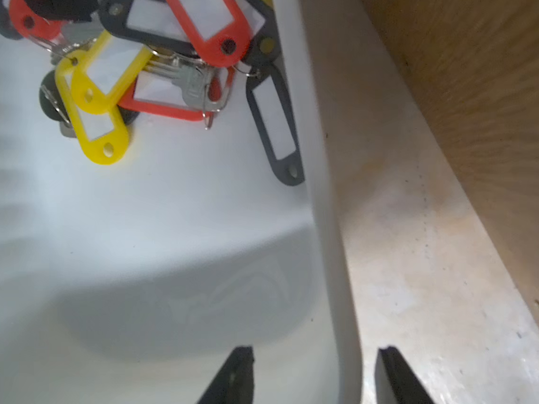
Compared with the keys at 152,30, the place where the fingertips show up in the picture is lower.
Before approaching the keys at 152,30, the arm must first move 5.9 cm to the left and 8.3 cm up.
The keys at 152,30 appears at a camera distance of 12.3 cm.
